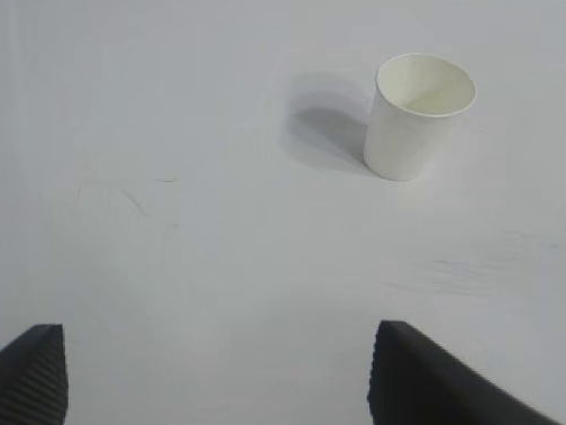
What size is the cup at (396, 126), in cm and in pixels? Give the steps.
Real span ~ 9.8 cm
Edges: (368, 166), (444, 60)
Apparent span = sqrt((444 - 368)**2 + (166 - 60)**2) = 130 px
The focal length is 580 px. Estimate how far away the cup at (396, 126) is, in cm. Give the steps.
Distance = focal length * real span / apparent span = 580 * 9.8 / 130 = 43.7 cm
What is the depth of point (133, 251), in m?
0.431
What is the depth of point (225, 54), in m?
0.567
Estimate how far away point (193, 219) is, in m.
0.449
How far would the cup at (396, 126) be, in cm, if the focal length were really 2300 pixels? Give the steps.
Distance = focal length * real span / apparent span = 2300 * 9.8 / 130 = 173.4 cm
